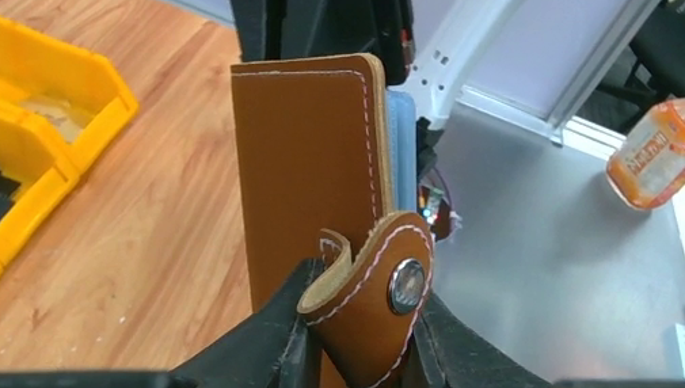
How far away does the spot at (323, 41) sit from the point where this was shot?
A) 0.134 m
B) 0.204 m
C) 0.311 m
B) 0.204 m
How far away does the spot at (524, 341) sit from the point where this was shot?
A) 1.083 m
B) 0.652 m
B) 0.652 m
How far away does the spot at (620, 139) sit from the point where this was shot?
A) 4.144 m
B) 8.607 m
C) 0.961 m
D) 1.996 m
C) 0.961 m
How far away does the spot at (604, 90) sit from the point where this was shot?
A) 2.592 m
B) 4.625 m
A) 2.592 m
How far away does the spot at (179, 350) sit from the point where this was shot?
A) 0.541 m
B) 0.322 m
A) 0.541 m
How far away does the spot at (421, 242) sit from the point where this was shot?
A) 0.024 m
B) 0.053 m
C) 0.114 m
C) 0.114 m
